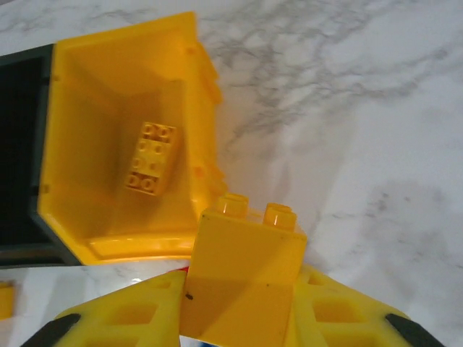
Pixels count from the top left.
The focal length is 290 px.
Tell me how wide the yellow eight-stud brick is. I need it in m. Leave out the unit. 0.036
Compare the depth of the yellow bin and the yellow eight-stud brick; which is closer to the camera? yellow bin
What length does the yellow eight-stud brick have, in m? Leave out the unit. 0.062
